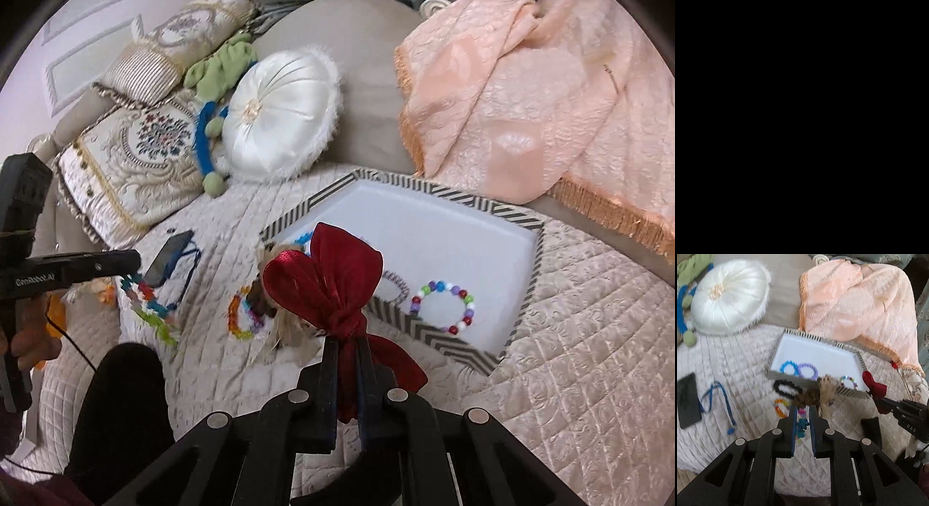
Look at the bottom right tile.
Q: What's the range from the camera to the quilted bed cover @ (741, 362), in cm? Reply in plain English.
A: Along the camera's viewing axis, the quilted bed cover @ (741, 362) is 32.6 centimeters out.
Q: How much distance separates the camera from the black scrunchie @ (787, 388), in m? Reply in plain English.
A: In this image, the depth of the black scrunchie @ (787, 388) is roughly 0.309 meters.
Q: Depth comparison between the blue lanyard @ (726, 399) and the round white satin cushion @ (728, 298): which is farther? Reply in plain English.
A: Measured from the camera, the farther of the blue lanyard @ (726, 399) and the round white satin cushion @ (728, 298) is the round white satin cushion.
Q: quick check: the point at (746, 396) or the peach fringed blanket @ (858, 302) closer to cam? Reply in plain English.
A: Of the peach fringed blanket @ (858, 302) and the point at (746, 396), the one nearer the lens is the point at (746, 396).
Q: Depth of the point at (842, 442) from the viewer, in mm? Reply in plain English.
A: The point at (842, 442) appears at a camera distance of 65 millimeters.
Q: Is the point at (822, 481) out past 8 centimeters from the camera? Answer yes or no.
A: Yes
